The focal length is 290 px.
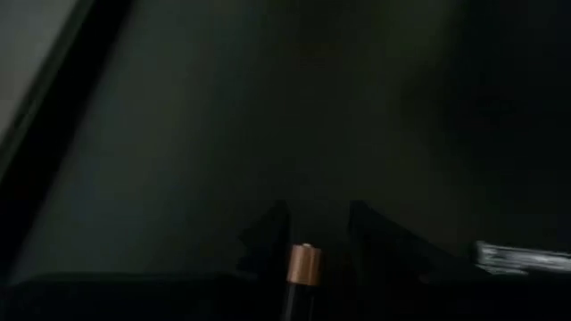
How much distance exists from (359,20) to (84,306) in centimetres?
19.2

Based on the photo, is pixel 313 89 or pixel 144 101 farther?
pixel 144 101

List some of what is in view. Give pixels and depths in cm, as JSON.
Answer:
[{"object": "battery", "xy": [303, 266], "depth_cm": 13.0}]

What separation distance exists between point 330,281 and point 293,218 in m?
0.035

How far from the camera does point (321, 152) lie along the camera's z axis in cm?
15.7

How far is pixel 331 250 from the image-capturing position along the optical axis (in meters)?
0.139

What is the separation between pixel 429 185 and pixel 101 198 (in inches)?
7.43

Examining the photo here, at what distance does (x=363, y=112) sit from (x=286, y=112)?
0.043m

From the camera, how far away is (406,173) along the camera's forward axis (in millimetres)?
143

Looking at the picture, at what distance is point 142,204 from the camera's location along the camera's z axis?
17.0 centimetres

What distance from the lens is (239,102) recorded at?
179 mm

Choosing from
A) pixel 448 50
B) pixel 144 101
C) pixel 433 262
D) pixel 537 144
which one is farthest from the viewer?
pixel 144 101

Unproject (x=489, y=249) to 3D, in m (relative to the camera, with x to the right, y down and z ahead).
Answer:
(0.085, 0.036, 0.121)

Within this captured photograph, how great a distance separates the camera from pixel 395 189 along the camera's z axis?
0.142m

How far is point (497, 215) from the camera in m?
0.129

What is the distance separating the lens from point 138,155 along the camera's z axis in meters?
0.182

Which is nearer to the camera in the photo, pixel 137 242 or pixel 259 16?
pixel 137 242

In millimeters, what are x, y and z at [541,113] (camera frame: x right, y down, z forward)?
(123, -24, 138)
